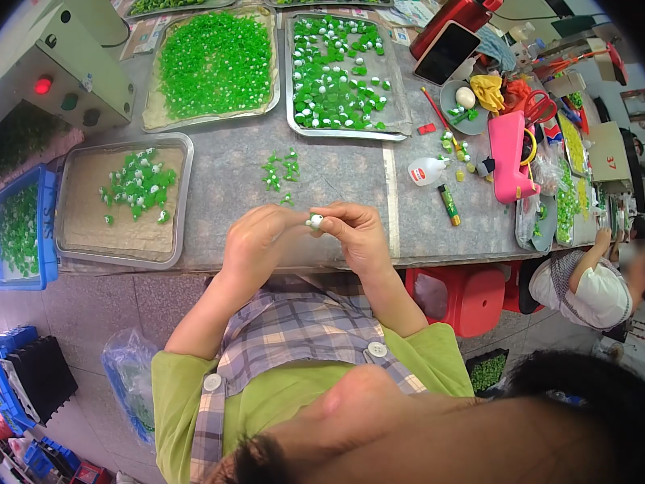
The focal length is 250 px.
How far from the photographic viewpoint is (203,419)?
0.172m

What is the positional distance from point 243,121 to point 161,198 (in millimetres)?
173

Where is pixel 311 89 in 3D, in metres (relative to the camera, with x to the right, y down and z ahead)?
(-0.014, -0.243, 0.343)

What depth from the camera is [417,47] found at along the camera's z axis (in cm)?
38.0

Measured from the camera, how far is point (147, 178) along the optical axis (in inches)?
11.98

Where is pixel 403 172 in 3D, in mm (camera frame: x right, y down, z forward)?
(140, -121, 403)

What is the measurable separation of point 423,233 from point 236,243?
1.054 ft

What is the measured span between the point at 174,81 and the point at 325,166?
307mm

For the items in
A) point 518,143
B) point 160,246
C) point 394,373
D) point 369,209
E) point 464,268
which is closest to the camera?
point 394,373

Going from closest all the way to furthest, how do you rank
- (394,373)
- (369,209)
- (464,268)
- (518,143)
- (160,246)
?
1. (394,373)
2. (369,209)
3. (160,246)
4. (518,143)
5. (464,268)

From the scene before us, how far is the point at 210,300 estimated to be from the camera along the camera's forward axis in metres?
0.267

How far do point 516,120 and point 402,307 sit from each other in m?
0.476

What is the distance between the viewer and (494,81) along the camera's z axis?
363 millimetres

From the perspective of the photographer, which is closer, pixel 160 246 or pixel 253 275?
pixel 253 275

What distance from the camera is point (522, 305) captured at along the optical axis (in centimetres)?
85.3

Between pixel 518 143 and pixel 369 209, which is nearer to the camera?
pixel 369 209

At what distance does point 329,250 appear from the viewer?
1.247 feet

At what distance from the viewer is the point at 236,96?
13.05 inches

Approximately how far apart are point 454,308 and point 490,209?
19.68 inches

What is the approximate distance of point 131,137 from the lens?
296mm

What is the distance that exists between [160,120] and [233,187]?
0.186 m

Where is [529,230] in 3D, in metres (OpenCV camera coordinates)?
(0.498, -0.036, 0.441)

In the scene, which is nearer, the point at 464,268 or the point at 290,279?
the point at 290,279
